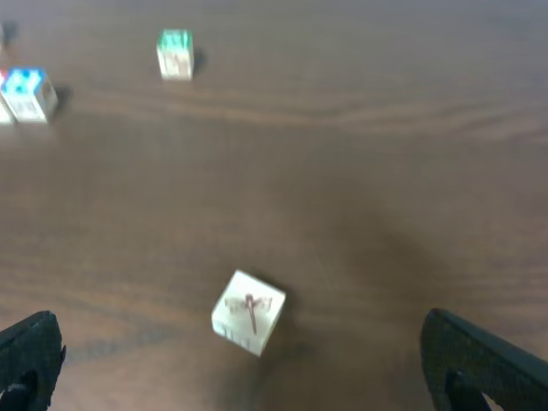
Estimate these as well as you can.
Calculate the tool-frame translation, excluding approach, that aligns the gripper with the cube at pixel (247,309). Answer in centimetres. right by 0.6; down by 6.1
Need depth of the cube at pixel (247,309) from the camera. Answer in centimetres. 19.6
